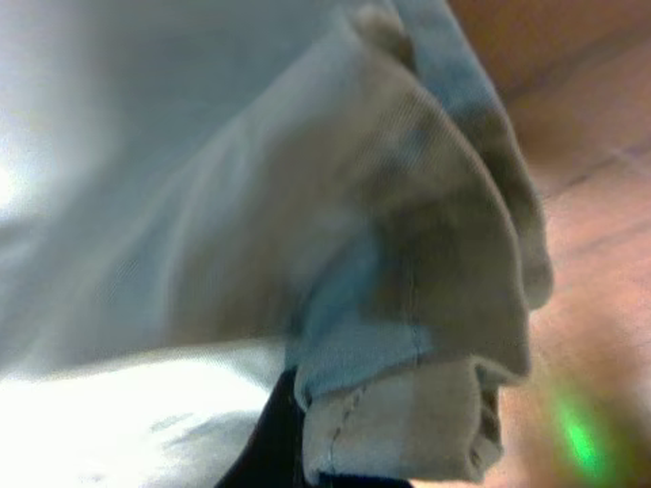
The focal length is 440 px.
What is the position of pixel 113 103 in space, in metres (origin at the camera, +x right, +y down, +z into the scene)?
(-0.042, -0.028, 0.085)

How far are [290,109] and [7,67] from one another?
0.185ft

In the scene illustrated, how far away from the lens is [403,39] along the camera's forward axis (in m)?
0.07

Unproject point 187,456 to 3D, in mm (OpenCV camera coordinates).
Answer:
(-46, 71, 144)

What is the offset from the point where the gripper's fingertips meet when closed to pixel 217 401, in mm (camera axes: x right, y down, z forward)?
(-27, 11, 31)

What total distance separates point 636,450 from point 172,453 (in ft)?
0.46

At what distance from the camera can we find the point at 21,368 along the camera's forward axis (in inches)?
4.96

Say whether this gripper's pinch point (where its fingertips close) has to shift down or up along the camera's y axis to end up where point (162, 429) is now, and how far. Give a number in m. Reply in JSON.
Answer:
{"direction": "down", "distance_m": 0.024}

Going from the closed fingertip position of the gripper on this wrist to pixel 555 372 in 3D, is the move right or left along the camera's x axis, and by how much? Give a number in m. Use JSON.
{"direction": "right", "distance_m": 0.062}

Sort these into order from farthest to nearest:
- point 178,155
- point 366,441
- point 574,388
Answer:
1. point 574,388
2. point 178,155
3. point 366,441

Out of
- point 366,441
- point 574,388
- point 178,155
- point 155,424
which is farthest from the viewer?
point 155,424

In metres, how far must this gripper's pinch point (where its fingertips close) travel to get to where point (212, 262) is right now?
0.04

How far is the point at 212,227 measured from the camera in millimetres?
95

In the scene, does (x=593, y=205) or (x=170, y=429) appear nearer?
(x=593, y=205)

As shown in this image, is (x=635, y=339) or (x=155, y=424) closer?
(x=635, y=339)

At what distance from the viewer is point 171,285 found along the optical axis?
104 millimetres

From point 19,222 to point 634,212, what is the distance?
0.14m

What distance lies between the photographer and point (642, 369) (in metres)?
0.11

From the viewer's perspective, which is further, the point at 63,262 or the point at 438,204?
the point at 63,262

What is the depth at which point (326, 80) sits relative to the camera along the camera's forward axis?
7.7cm

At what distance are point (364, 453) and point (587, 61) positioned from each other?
7.3 cm

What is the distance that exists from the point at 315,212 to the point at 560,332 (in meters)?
0.07

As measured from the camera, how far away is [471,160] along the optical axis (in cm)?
8.3

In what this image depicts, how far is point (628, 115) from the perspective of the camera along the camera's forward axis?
0.08 metres

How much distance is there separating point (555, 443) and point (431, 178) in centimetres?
9.4

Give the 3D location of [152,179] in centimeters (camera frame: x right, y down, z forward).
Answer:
(-3.7, -1.4, 9.3)

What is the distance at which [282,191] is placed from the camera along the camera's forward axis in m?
0.09
